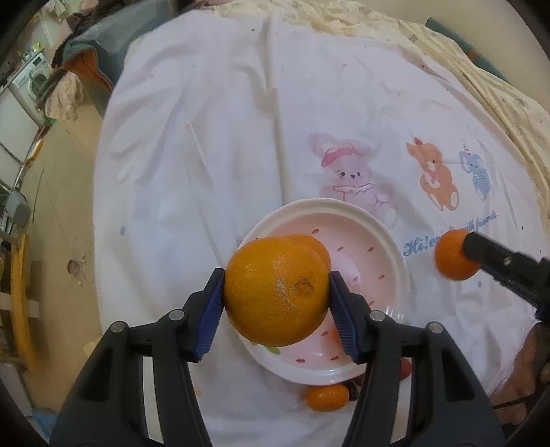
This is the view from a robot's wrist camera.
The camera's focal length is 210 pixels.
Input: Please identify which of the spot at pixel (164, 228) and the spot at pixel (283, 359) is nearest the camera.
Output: the spot at pixel (283, 359)
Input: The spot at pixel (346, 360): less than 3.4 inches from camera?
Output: nope
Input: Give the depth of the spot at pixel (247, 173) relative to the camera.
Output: about 9.7 inches
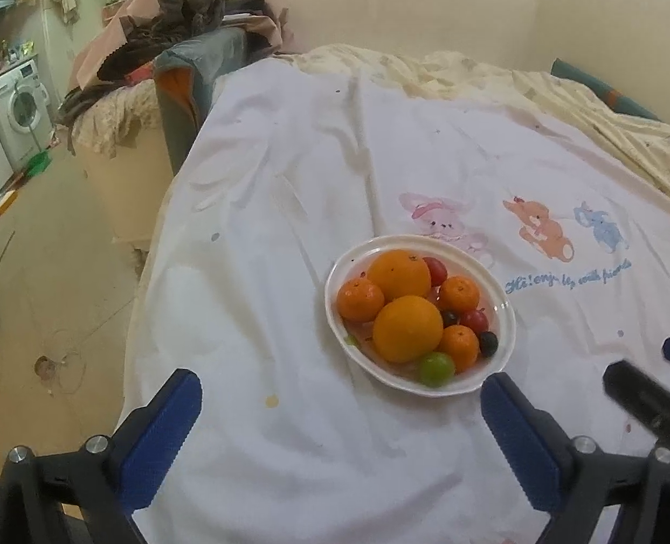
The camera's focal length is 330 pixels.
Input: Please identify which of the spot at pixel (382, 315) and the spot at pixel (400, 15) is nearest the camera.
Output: the spot at pixel (382, 315)
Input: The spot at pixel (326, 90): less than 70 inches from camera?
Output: yep
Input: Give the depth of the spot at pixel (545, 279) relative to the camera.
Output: about 13.7 inches
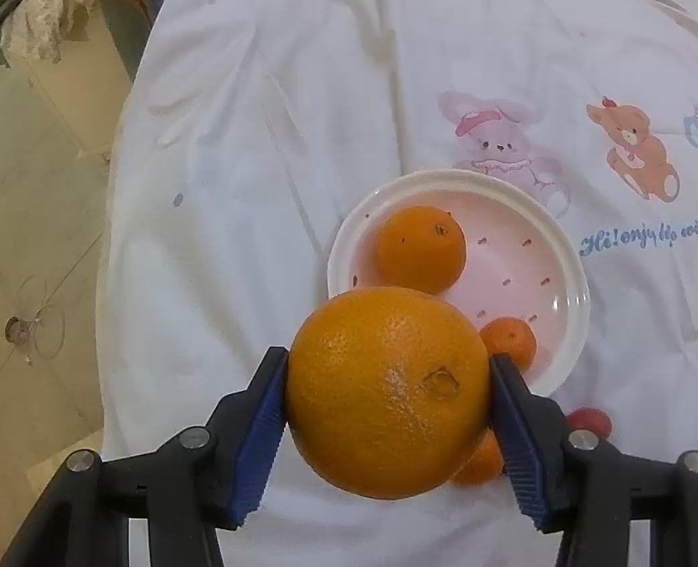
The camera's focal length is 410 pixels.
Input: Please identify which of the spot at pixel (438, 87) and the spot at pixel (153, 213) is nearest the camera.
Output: the spot at pixel (153, 213)
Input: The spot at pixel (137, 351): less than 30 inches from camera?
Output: yep
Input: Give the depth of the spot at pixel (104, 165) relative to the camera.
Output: about 34.8 inches
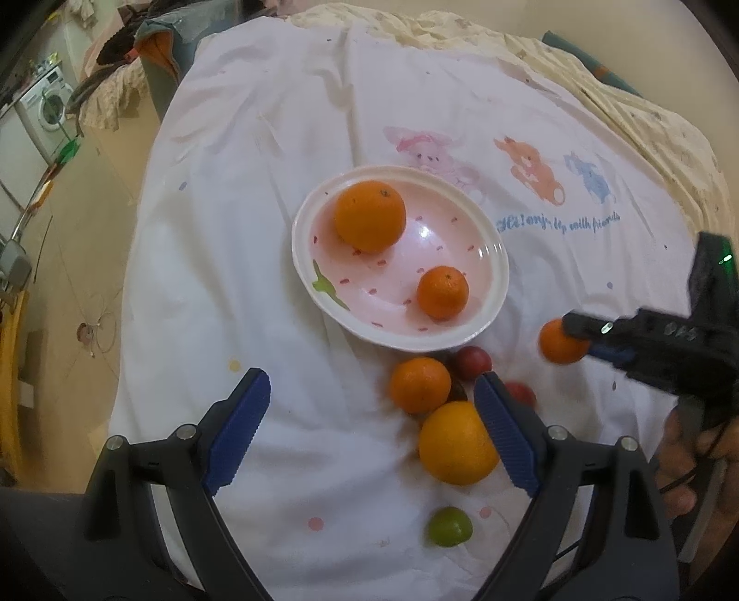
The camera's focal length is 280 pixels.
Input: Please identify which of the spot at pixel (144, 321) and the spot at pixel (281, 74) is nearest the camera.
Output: the spot at pixel (144, 321)
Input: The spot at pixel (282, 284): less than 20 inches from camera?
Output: yep
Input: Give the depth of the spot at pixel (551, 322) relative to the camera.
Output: about 7.5 inches
